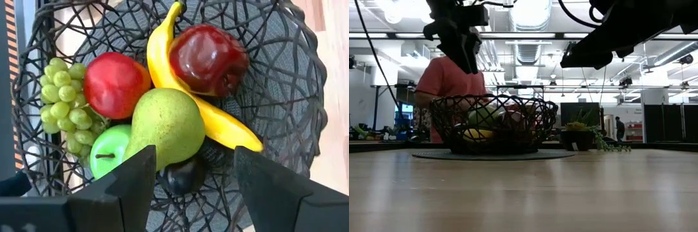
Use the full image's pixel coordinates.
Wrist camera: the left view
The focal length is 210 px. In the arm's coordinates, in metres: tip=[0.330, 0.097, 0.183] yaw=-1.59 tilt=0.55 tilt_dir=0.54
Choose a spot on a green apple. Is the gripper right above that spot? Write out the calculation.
Green apple: at (109, 151)
Where the gripper would land: (223, 148)
Gap right in the image ≈ -0.115 m
Gap up in the image ≈ -0.003 m
Image right, in the arm's axes = (cos(yaw), sin(yaw)) = (cos(-1.59), sin(-1.59)) = (-0.019, -1.000)
Image up, in the arm's axes = (-sin(yaw), cos(yaw)) = (1.000, -0.019)
Move = gap right × image right + gap up × image up = -0.115 × (-0.019, -1.000) + (-0.003) × (1.000, -0.019) = (-0.001, 0.115) m
Target = tip + move = (0.330, 0.097) + (-0.001, 0.115) = (0.329, 0.212) m
Distance to move = √((-0.001)² + 0.115²) = 0.115 m
Lined up (within 0.02 m)? 0.115 ≥ 0.02, so no
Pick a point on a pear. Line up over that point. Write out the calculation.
Pear: at (167, 126)
Where the gripper would land: (223, 148)
Gap right in the image ≈ -0.040 m
Gap up in the image ≈ 0.021 m
Image right, in the arm's axes = (cos(yaw), sin(yaw)) = (cos(-1.59), sin(-1.59)) = (-0.019, -1.000)
Image up, in the arm's axes = (-sin(yaw), cos(yaw)) = (1.000, -0.019)
Move = gap right × image right + gap up × image up = -0.040 × (-0.019, -1.000) + 0.021 × (1.000, -0.019) = (0.022, 0.040) m
Target = tip + move = (0.330, 0.097) + (0.022, 0.040) = (0.352, 0.137) m
Distance to move = √(0.022² + 0.040²) = 0.046 m
Lined up to begin with (within 0.02 m)? 0.046 ≥ 0.02, so no
